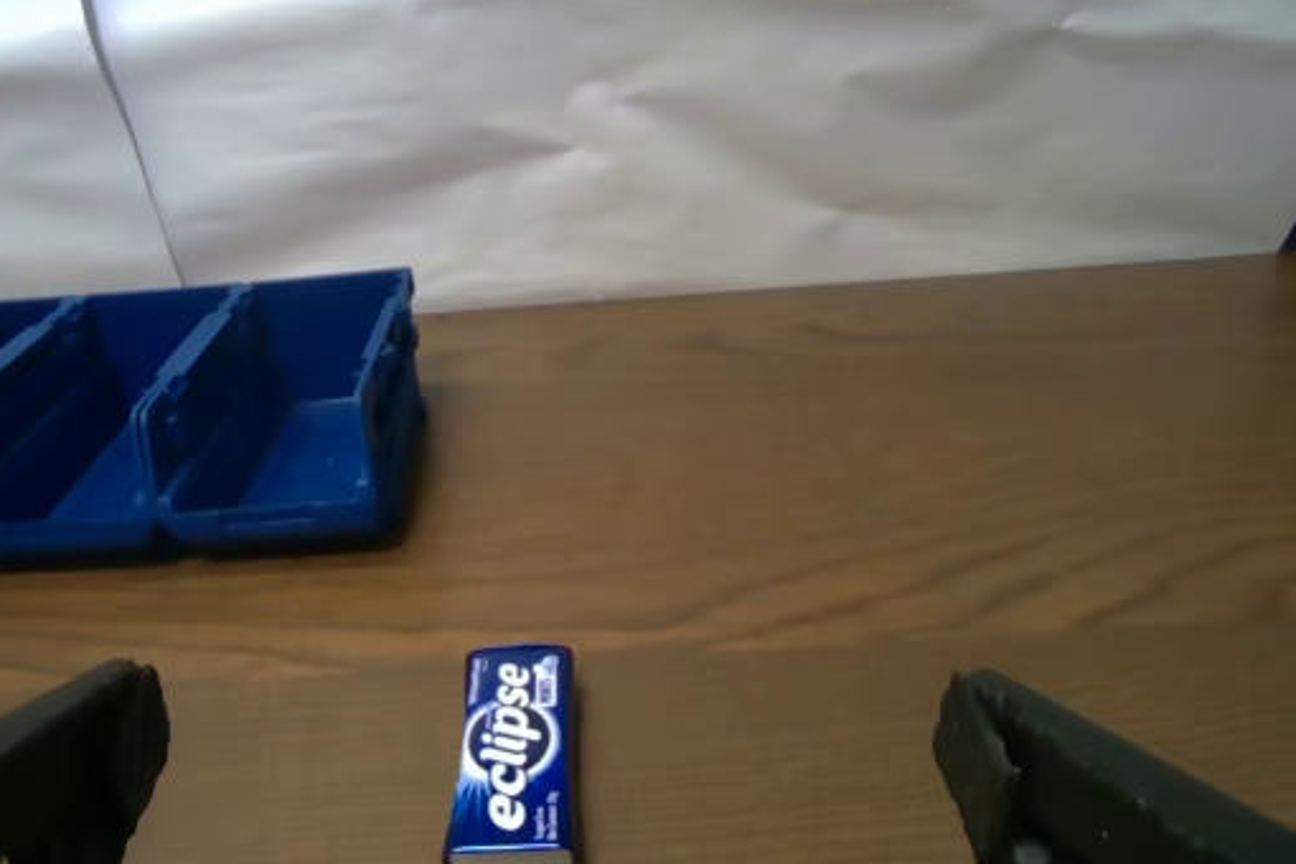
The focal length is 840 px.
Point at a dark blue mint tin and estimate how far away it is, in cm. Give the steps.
Pixel: (517, 773)
Endpoints: (461, 754), (573, 754)
Apparent size = 573 - 461 = 112 px
Physical size: about 3.6 cm
Distance from the camera = focal length * physical size / apparent size = 840 * 3.6 / 112 = 27.0 cm
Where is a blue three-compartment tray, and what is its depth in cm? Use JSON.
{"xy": [82, 379], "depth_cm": 46.2}
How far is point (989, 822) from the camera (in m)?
0.088
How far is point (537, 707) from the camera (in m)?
0.279
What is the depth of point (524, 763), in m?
0.261
